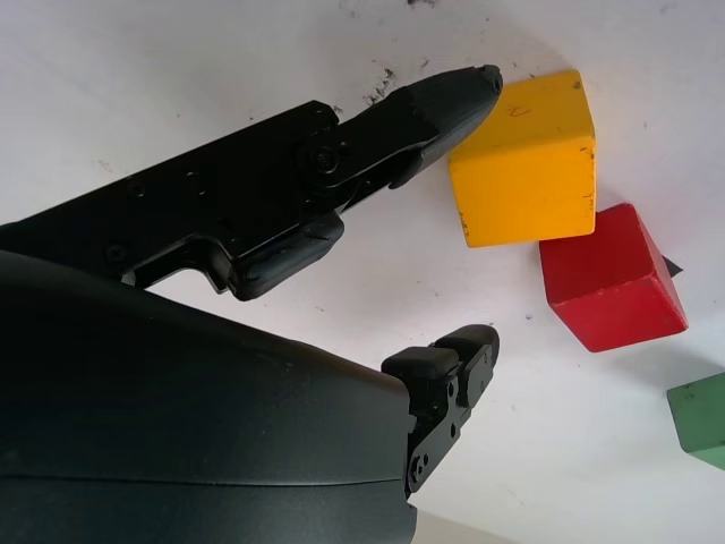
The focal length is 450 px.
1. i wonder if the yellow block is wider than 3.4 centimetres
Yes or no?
Yes.
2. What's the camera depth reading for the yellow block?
15 centimetres.
